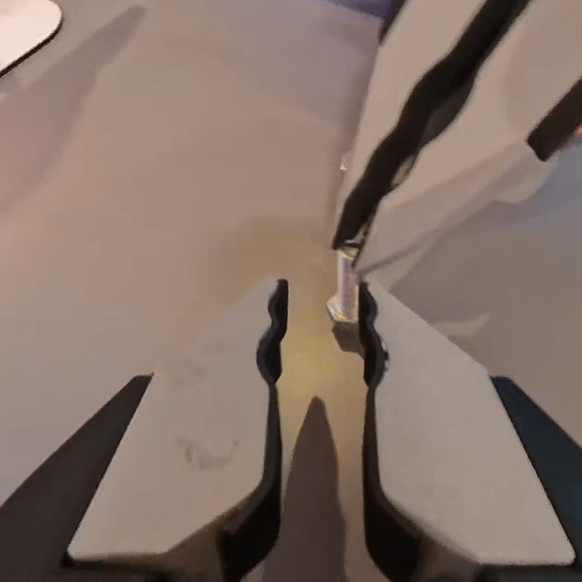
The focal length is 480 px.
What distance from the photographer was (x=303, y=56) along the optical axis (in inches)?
11.73

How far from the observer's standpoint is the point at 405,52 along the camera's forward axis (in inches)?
5.84

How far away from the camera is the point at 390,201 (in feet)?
0.474

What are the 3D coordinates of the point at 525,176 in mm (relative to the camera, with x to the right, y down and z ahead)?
(66, -32, 132)

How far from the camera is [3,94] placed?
31.9cm

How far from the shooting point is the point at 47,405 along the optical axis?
0.665 ft

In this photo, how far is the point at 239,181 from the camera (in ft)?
0.829

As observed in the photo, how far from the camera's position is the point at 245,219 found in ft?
0.783

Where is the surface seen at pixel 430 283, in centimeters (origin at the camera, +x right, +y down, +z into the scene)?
(6.2, -0.3, 20.5)

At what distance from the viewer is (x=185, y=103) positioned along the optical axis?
0.290 metres

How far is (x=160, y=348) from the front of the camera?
0.685 ft

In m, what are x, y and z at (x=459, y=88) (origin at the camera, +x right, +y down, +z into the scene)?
(0.055, -0.064, 0.154)
